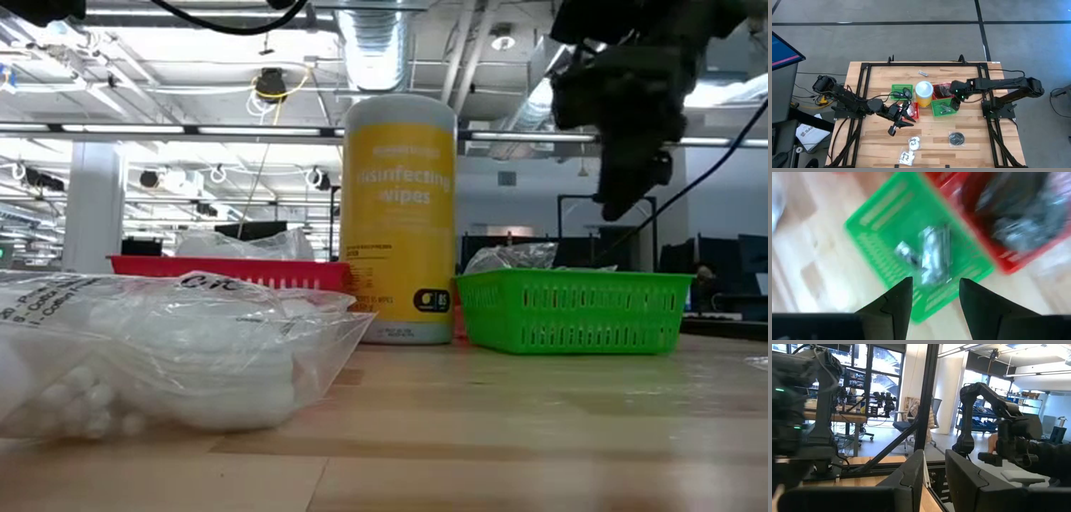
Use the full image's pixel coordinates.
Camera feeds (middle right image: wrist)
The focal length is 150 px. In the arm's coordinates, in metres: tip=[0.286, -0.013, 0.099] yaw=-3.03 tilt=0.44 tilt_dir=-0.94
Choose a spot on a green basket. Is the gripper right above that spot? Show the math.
Green basket: at (880, 228)
Where the gripper would land: (945, 271)
Gap right in the image ≈ -0.099 m
Gap up in the image ≈ 0.063 m
Image right, in the arm's axes = (cos(yaw), sin(yaw)) = (cos(-3.03), sin(-3.03)) = (-0.994, -0.111)
Image up, in the arm's axes = (-sin(yaw), cos(yaw)) = (0.111, -0.994)
Move = gap right × image right + gap up × image up = -0.099 × (-0.994, -0.111) + 0.063 × (0.111, -0.994) = (0.105, -0.052) m
Target = tip + move = (0.286, -0.013) + (0.105, -0.052) = (0.391, -0.065) m
Distance to move = √(0.105² + (-0.052)²) = 0.117 m
Lined up (within 0.02 m)? 0.117 ≥ 0.02, so no
